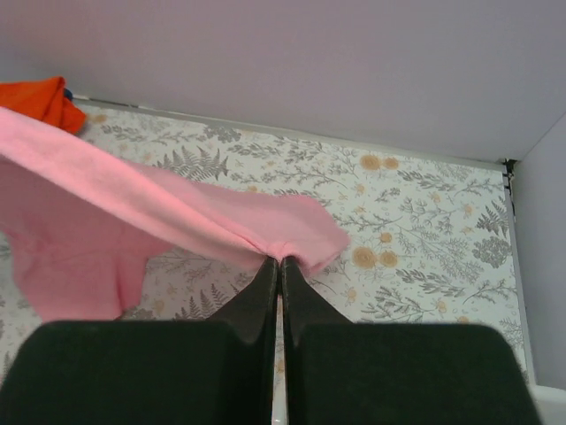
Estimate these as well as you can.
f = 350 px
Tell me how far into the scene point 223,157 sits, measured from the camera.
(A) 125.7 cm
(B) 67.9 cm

B

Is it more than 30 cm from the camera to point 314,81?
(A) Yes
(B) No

A

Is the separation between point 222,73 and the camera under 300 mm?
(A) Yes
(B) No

B

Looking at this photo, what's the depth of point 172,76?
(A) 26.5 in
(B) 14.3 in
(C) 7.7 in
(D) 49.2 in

A

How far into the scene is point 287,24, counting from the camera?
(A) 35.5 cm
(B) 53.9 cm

B

